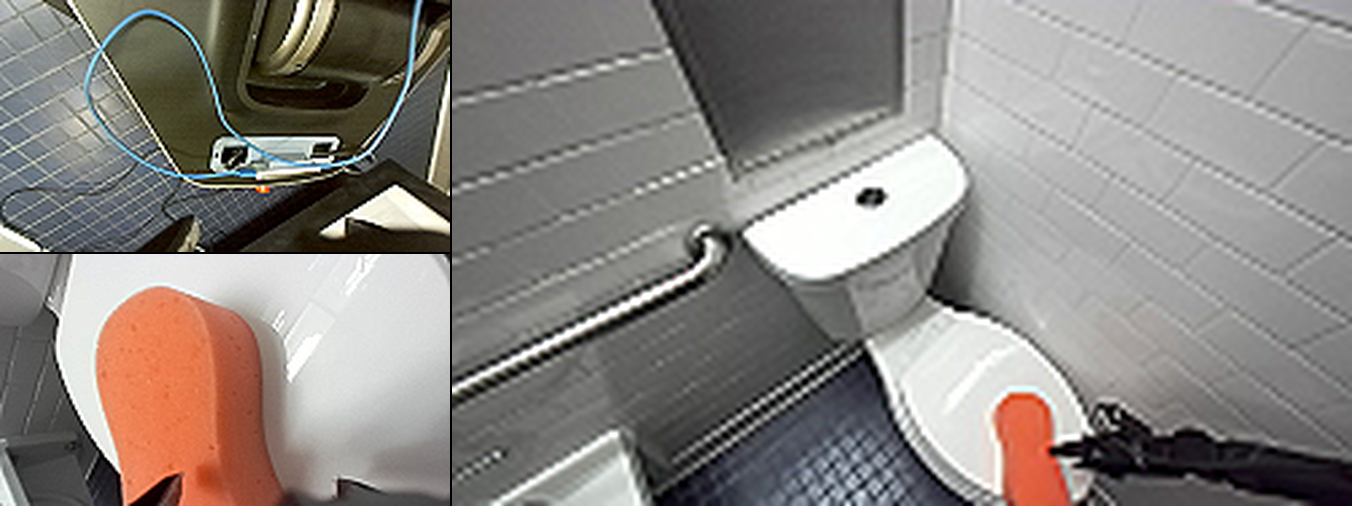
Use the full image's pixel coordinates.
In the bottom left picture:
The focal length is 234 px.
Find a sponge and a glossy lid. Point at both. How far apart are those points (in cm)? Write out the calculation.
Sponge: at (180, 394), depth ≈ 14.0 cm
Glossy lid: at (376, 381), depth ≈ 13.2 cm
Difference in the image plane ≈ 11.2 cm
Depth difference = 14.0 - 13.2 = 0.8 cm
Total distance = sqrt(difference in the image plane^2 + depth difference^2) = sqrt(11.2^2 + 0.8^2) = 11.2 cm
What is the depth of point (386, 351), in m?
0.126
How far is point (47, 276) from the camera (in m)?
0.428
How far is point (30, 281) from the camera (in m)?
0.419
